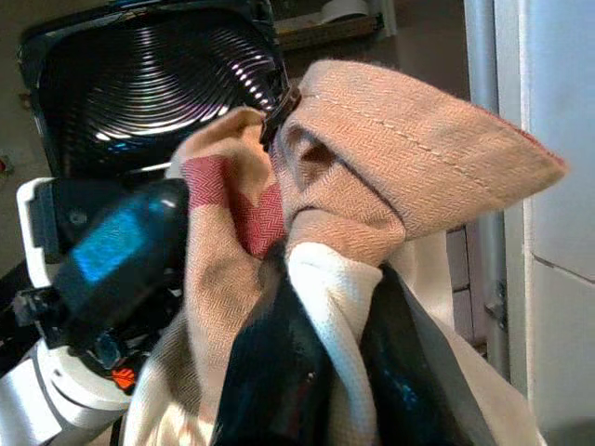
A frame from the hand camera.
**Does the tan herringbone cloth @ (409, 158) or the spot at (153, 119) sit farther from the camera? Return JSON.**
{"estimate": "spot at (153, 119)"}

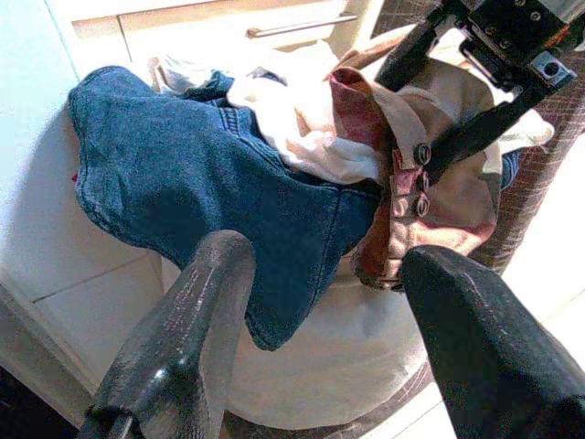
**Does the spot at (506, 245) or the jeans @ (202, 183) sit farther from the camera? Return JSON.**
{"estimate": "spot at (506, 245)"}

